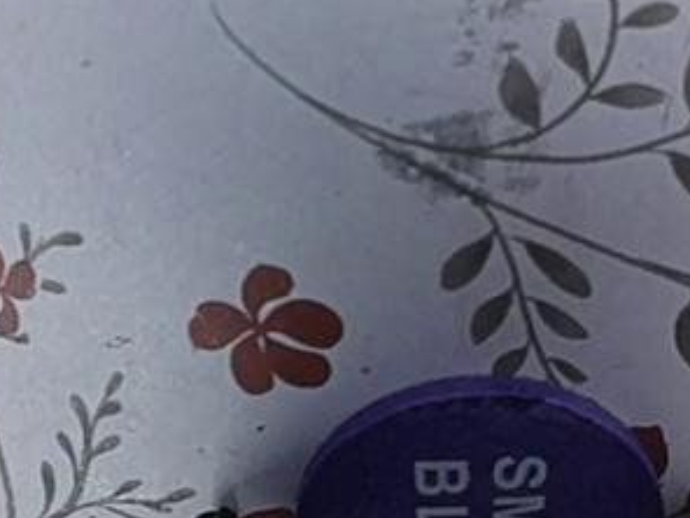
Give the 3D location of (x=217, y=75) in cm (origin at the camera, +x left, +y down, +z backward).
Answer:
(1.4, -1.9, -8.2)

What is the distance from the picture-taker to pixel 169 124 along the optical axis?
0.08 metres

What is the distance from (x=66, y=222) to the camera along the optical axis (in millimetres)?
90

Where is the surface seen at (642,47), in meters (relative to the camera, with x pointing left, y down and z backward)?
(-0.030, -0.021, -0.075)

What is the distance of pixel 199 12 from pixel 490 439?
57 millimetres

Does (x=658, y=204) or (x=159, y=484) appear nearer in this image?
(x=658, y=204)

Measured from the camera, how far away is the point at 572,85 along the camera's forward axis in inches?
3.04

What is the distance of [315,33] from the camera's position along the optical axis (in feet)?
0.26

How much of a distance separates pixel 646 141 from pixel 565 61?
12 millimetres

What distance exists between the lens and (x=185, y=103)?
0.08 m

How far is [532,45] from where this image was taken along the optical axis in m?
0.08

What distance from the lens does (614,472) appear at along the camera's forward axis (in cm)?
8.9

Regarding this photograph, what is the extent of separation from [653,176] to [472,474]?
40 mm

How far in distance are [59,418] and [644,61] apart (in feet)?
0.28

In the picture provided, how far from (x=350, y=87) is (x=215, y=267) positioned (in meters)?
0.03

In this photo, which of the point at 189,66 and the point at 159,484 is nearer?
the point at 189,66

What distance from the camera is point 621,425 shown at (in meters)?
0.09

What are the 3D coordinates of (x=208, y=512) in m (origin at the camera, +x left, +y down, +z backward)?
(0.018, 0.033, -0.100)

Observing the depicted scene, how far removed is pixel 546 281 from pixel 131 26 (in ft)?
0.17

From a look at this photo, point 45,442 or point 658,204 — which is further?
point 45,442

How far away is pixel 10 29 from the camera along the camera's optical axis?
0.272 feet
